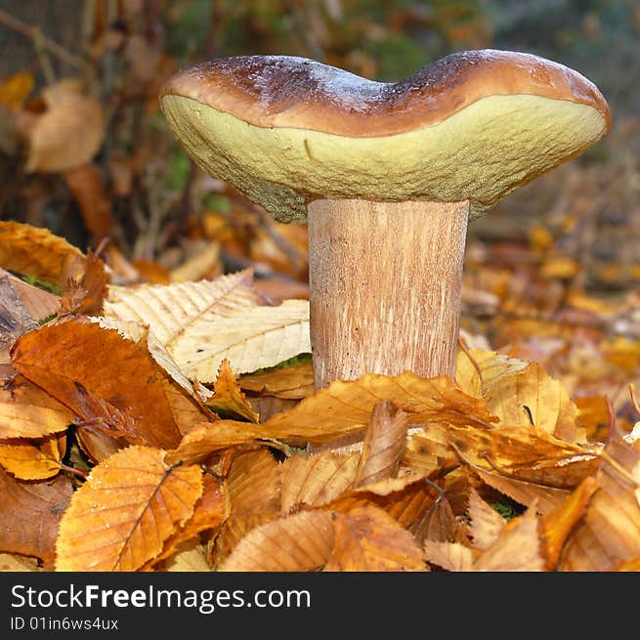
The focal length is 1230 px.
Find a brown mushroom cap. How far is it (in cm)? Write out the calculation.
Position in the image: (384, 128)
Edge pixels: (173, 128), (607, 124)
Size in the image = sqrt((607 - 173)^2 + (128 - 124)^2) = 434 px
Actual size: about 12.6 cm
Depth = focal length * actual size / size in the image = 1230 * 12.6 / 434 = 35.7 cm
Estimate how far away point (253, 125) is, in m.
0.35
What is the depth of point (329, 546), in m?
0.34
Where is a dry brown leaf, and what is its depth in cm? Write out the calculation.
Position in the image: (362, 401)
Edge pixels: (260, 426), (483, 401)
Size in the image = sqrt((483 - 260)^2 + (426 - 401)^2) = 224 px
Actual size: about 6.7 cm
Depth = focal length * actual size / size in the image = 1230 * 6.7 / 224 = 36.8 cm
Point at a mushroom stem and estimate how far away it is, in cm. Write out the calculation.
Position in the image: (384, 287)
Edge pixels: (370, 371), (400, 203)
Size in the image = sqrt((400 - 370)^2 + (371 - 203)^2) = 171 px
Actual size: about 5.6 cm
Depth = focal length * actual size / size in the image = 1230 * 5.6 / 171 = 40.3 cm
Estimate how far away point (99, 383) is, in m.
0.38
